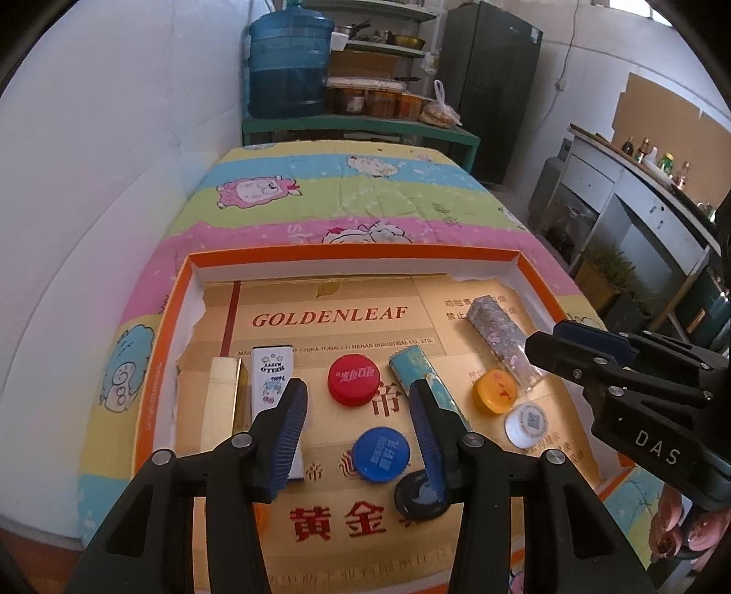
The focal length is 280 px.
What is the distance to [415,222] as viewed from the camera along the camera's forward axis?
313 mm

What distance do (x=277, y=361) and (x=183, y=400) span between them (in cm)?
6.8

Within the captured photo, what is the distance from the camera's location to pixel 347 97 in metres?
0.727

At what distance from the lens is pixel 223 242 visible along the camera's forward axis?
25.5 centimetres

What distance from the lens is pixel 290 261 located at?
0.213 meters

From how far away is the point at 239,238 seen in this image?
0.863 feet

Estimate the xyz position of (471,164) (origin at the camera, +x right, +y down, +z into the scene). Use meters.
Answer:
(0.420, -0.561, 0.898)

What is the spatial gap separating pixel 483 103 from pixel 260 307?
2086mm

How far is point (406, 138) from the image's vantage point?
1.744m

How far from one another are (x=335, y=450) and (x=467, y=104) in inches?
81.91

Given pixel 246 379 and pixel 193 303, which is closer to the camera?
pixel 246 379

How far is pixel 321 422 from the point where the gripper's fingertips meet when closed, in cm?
4.0

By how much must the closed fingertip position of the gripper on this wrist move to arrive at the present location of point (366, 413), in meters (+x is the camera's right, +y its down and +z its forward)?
(0.004, 0.023, 0.025)

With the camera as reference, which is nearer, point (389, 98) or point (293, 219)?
point (293, 219)

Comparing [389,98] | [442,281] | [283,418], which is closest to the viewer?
[283,418]

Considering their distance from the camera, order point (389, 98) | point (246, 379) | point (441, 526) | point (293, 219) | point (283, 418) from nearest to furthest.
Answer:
point (283, 418) → point (441, 526) → point (246, 379) → point (293, 219) → point (389, 98)

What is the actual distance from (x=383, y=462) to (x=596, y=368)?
0.112 metres

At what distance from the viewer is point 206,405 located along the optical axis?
0.127m

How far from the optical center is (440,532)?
0.114 m

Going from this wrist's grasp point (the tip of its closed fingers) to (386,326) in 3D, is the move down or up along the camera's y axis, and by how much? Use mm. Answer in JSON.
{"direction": "up", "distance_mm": 25}

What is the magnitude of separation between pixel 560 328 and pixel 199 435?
227 millimetres

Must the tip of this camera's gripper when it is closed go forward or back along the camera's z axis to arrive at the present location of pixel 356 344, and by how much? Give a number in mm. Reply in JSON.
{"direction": "forward", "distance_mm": 58}

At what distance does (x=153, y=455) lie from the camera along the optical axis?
0.062m

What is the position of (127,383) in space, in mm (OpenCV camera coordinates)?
(-164, 50, 144)

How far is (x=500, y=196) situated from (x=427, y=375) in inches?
84.74

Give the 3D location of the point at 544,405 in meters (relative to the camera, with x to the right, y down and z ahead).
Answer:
(0.136, 0.068, 0.168)

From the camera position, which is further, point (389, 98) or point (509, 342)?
point (389, 98)
